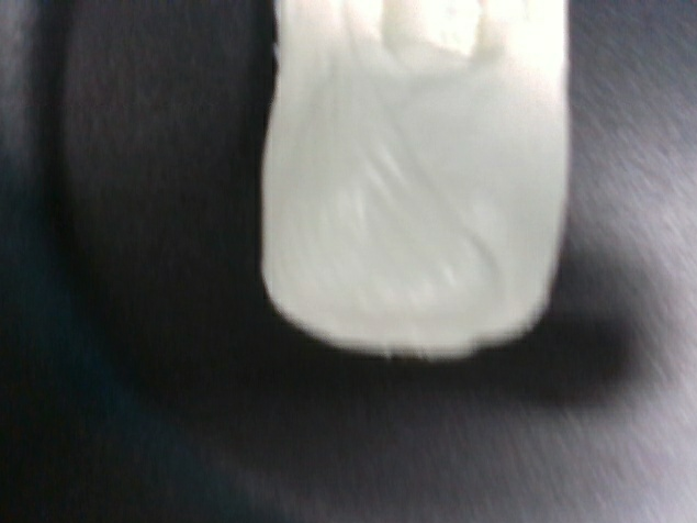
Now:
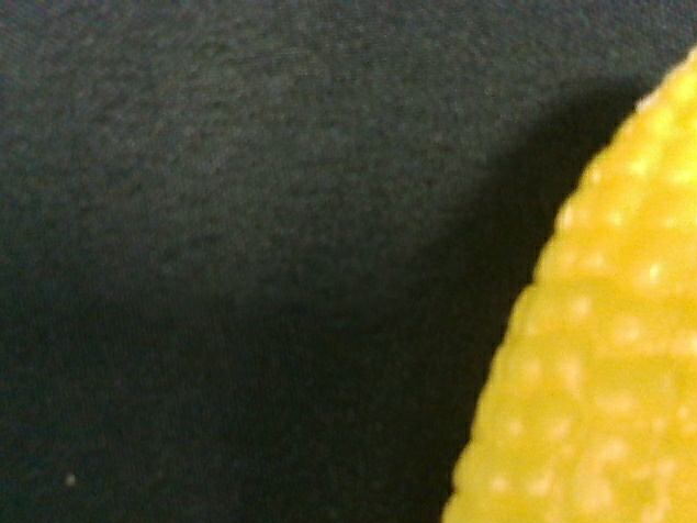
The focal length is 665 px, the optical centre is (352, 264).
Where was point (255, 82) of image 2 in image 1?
out of view
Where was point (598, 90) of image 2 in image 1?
out of view
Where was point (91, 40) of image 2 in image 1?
out of view
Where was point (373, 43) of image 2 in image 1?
out of view
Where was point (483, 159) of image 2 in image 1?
out of view
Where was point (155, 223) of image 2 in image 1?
out of view
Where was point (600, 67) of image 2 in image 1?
out of view
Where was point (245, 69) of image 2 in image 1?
out of view
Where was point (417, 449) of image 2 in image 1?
out of view
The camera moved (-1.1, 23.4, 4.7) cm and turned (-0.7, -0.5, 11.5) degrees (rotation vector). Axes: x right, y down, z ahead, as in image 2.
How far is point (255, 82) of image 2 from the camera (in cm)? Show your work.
In image 1: out of view, so can't triangulate
Depth by eye: about 7.5 cm
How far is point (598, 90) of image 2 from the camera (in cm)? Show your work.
In image 1: out of view, so can't triangulate
Depth by eye: about 7.5 cm
